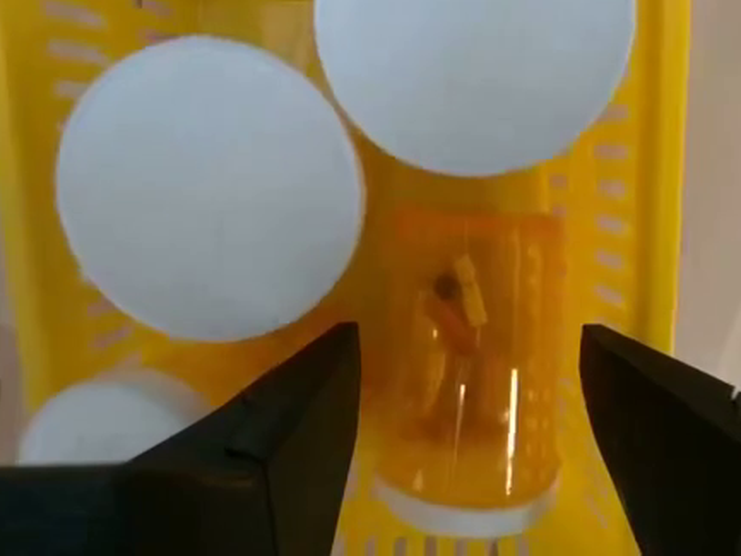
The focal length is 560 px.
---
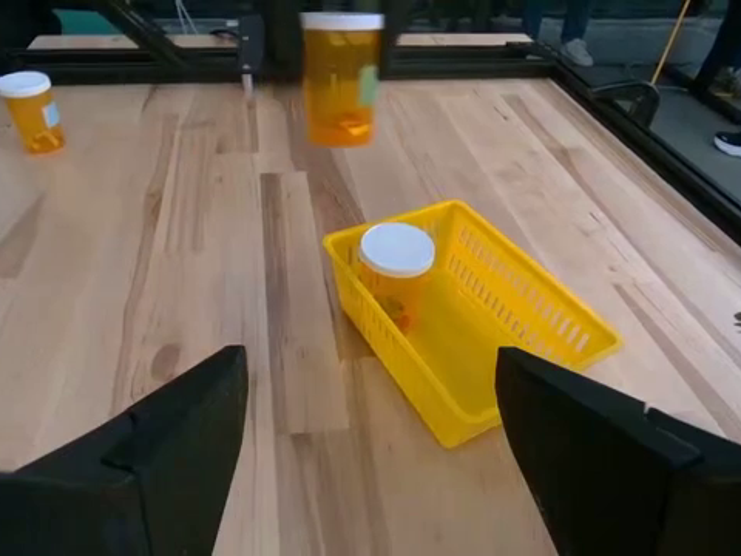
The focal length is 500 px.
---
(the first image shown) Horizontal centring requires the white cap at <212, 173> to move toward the right.
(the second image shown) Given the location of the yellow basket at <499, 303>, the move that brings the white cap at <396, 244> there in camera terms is 8cm to the right, 4cm down and 4cm forward.
